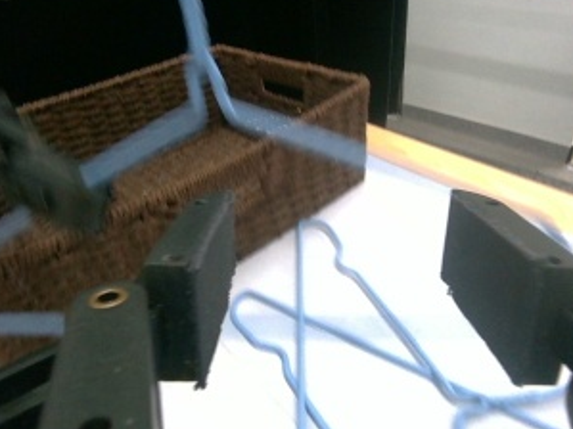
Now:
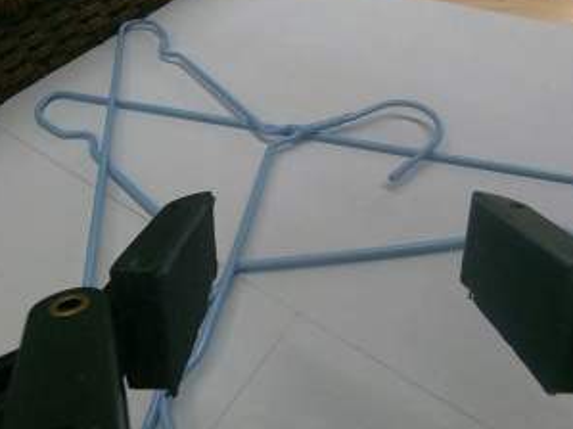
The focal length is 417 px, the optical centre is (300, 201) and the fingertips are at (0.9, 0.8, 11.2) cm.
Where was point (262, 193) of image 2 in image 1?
out of view
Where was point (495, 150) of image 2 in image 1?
out of view
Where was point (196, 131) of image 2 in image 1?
[380, 370]
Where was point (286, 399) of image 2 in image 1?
out of view
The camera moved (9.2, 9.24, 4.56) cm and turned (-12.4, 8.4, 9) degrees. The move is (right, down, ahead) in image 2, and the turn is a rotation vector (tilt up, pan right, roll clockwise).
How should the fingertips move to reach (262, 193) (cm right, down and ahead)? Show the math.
Match in image 1: out of view, so can't triangulate
Depth ≈ 23.0 cm
Right of the camera = (x - centre x) × depth / focal length = (262 - 300) × 23.0 / 417 = -2.1 cm
Down from the camera = (y - centre y) × depth / focal length = (193 - 201) × 23.0 / 417 = -0.4 cm
Offset = (right, down, depth) - fingertips = (-2.1, -0.4, 23.0) - (0.9, 0.8, 11.2) = (-3.0, -1.2, 11.8) cm
Is that point where the fingertips would close? no
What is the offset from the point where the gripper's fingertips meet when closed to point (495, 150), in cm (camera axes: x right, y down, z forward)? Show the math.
Match in image 1: out of view, so can't triangulate
Depth ≈ 23.4 cm
Right of the camera = (x - centre x) × depth / focal length = (495 - 300) × 23.4 / 417 = 10.9 cm
Down from the camera = (y - centre y) × depth / focal length = (150 - 201) × 23.4 / 417 = -2.9 cm
Offset = (right, down, depth) - fingertips = (10.9, -2.9, 23.4) - (0.9, 0.8, 11.2) = (10.0, -3.7, 12.2) cm
Is that point where the fingertips would close? no
